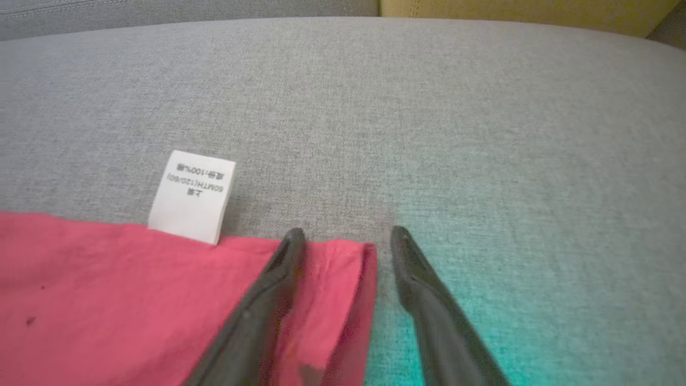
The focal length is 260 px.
Work out how far the white care label at (192, 195) is from the point at (495, 68).
1: 6.9 inches
2: 4.0 inches
3: 1.4 inches
4: 2.4 inches
Answer: 1
Which has the larger depth value, the point at (282, 59) or the white care label at (192, 195)?
1: the point at (282, 59)
2: the white care label at (192, 195)
Answer: 1
camera distance: the point at (495, 68) less than the point at (542, 263)?
1: Yes
2: No
Answer: 2
